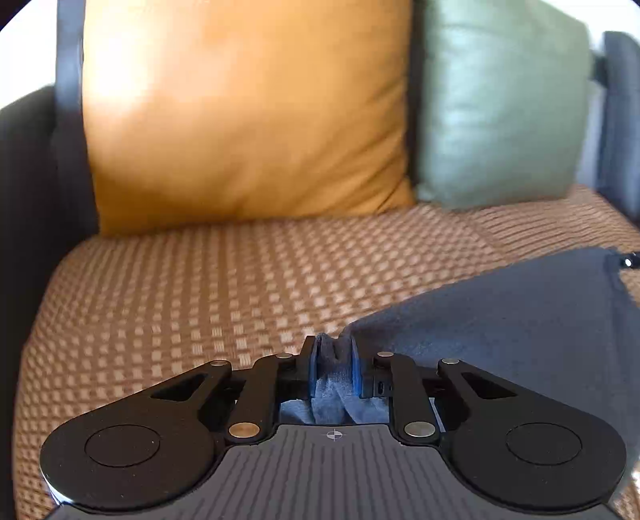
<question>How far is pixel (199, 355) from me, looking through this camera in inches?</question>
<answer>roughly 9.0 inches</answer>
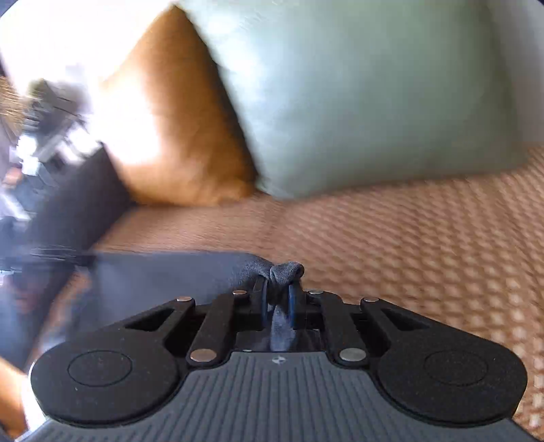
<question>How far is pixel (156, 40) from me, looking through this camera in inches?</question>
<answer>roughly 11.6 inches</answer>
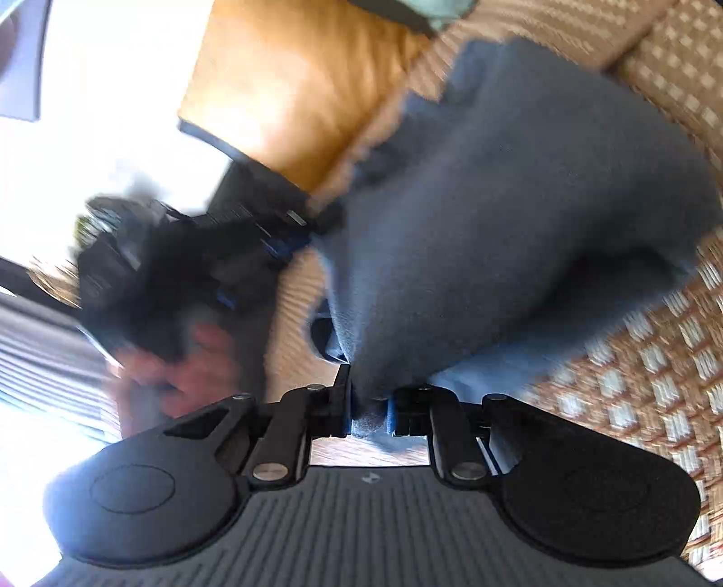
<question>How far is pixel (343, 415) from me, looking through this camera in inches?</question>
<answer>roughly 3.7 inches</answer>
